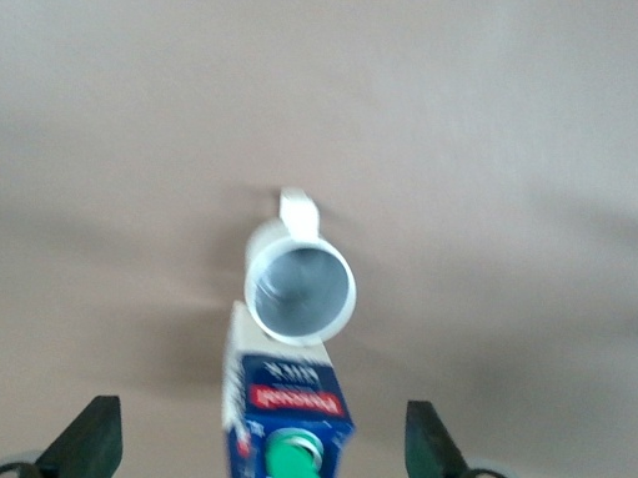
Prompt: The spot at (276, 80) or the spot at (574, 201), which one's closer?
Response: The spot at (276, 80)

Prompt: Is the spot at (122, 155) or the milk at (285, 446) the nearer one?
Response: The milk at (285, 446)

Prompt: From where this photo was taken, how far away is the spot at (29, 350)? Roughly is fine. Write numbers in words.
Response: Four hundred thirty-six millimetres

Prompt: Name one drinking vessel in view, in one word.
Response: Mug

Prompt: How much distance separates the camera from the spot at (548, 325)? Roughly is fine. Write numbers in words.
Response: Five hundred twenty-four millimetres

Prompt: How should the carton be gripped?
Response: Grip it gently by its sides so that it isn't crushed, and keep it upright.

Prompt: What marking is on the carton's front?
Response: White lettering on a red band

